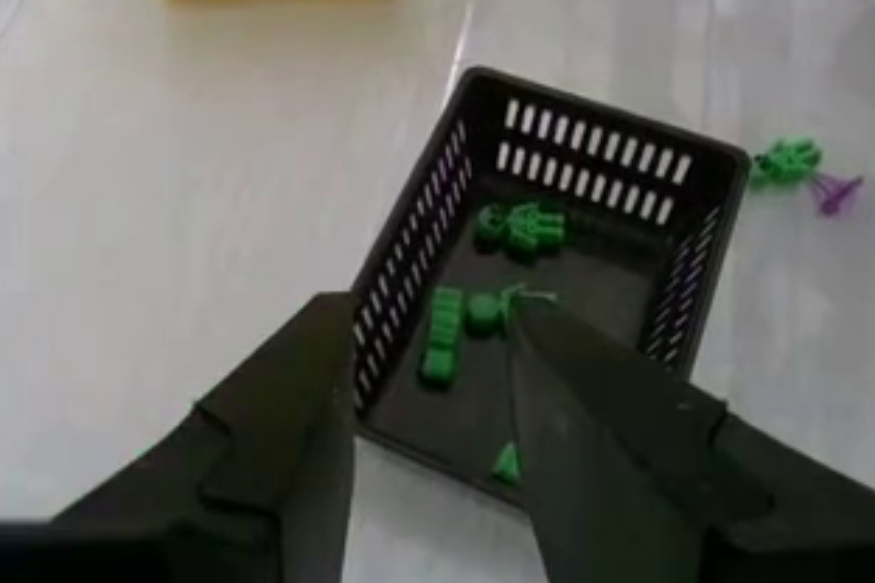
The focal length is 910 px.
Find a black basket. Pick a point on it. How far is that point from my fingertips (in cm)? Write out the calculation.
Where the fingertips would meet: at (434, 335), depth ≈ 11.0 cm
Black basket: at (643, 180), depth ≈ 35.6 cm
Forward = object depth − fingertip depth = 35.6 − 11.0 = 24.6 cm
Right of the fingertips ≈ 10.5 cm
Down from the fingertips ≈ -1.7 cm
Total distance = √(forward² + right² + down²) = √(24.6² + 10.5² + (-1.7)²) = 26.8 cm
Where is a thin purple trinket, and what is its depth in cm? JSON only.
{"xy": [837, 191], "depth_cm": 37.8}
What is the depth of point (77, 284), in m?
0.380
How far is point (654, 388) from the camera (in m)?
0.079
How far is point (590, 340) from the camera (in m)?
0.091
